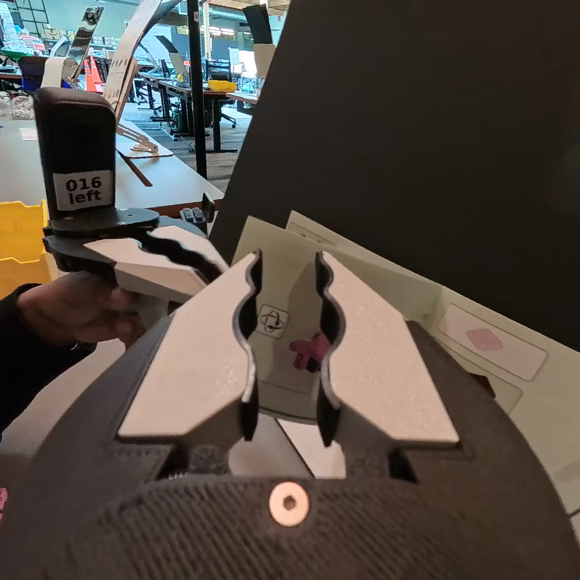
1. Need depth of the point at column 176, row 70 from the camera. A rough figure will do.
Depth: 403 centimetres.
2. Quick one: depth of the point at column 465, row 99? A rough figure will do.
Its depth is about 19 centimetres.
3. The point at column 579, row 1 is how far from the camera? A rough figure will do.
15 centimetres or so.
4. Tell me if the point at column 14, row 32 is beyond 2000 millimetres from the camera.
yes
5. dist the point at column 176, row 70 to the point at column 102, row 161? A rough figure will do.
Roughly 485 centimetres in a straight line.
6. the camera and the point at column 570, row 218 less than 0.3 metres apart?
yes
